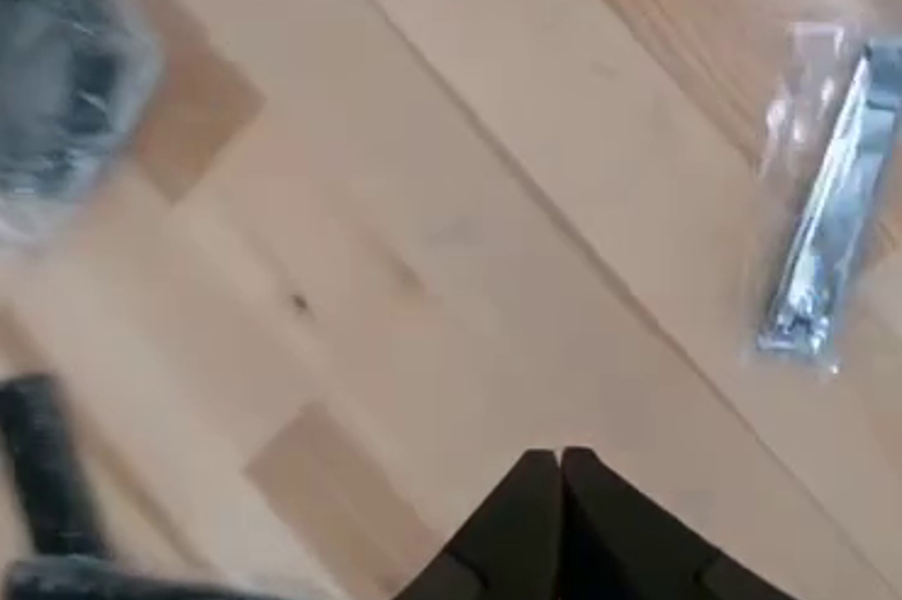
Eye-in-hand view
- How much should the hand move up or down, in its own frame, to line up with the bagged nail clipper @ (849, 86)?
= 4.8 centimeters up
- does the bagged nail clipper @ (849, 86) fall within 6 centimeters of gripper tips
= no
